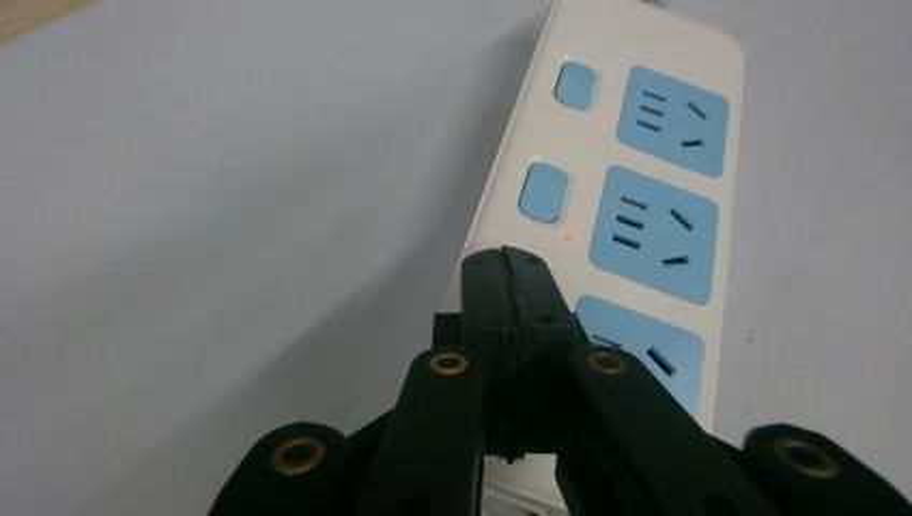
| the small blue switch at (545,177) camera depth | 5 inches |
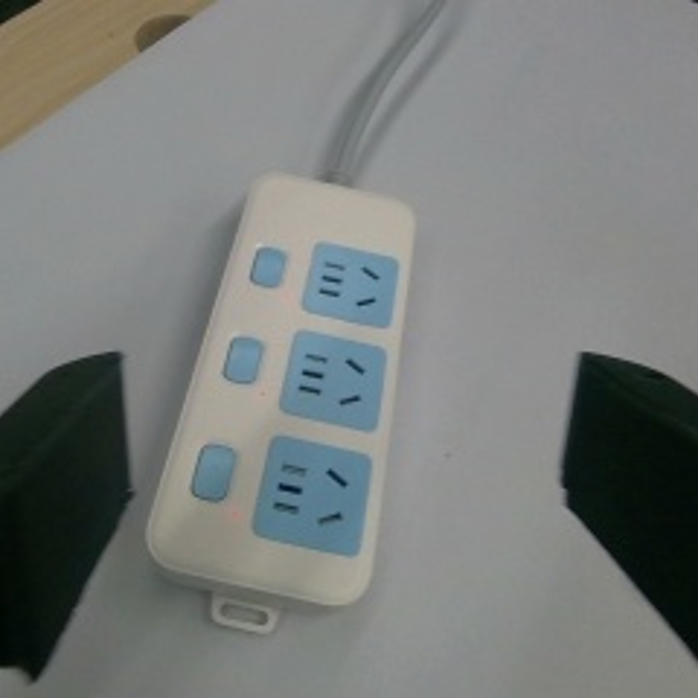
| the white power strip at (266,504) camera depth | 8 inches |
